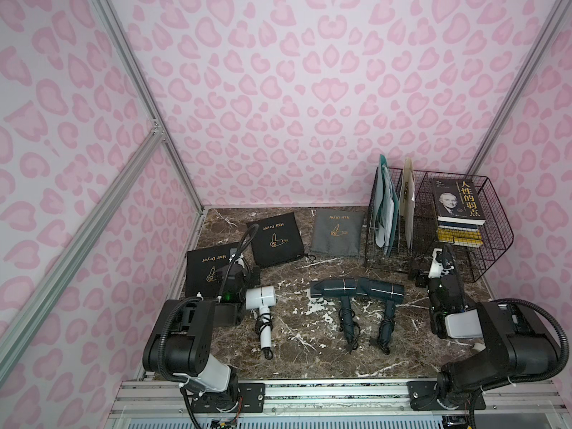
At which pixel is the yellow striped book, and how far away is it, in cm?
(466, 234), 97.2 cm
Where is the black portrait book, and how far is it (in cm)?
(455, 201), 93.5 cm
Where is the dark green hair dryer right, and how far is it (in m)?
(393, 292), 0.893 m
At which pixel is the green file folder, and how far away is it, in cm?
(386, 226), 92.1 cm
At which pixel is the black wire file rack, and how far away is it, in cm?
(452, 224), 88.8 cm
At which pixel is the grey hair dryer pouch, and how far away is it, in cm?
(335, 232), 113.5 cm
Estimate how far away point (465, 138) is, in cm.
102.2
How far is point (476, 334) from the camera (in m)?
0.579
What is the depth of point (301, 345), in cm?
84.7
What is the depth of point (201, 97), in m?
0.904
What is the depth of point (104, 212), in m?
0.678
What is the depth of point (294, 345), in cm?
84.7
